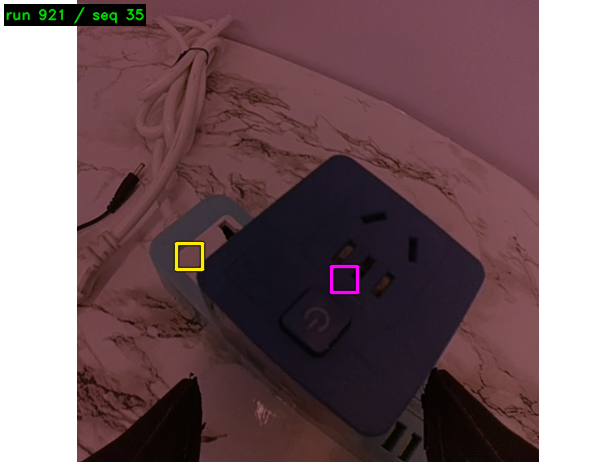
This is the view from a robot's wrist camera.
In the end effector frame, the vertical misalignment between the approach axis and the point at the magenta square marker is 4 cm up.
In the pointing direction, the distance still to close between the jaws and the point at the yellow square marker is 6 cm.
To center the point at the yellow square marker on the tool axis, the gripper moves 5 cm to the left and 2 cm up.
